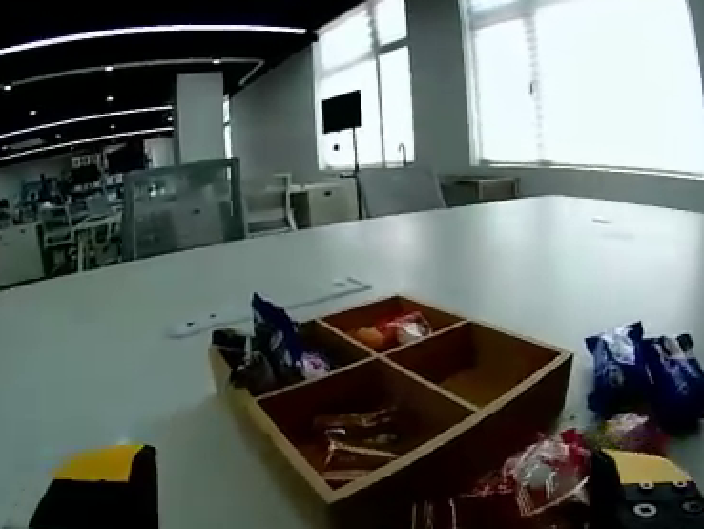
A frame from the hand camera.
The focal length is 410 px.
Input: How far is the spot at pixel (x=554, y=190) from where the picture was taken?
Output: 91.6 inches
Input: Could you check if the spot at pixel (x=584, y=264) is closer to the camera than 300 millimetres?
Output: no
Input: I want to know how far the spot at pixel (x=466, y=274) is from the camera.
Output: 24.8 inches
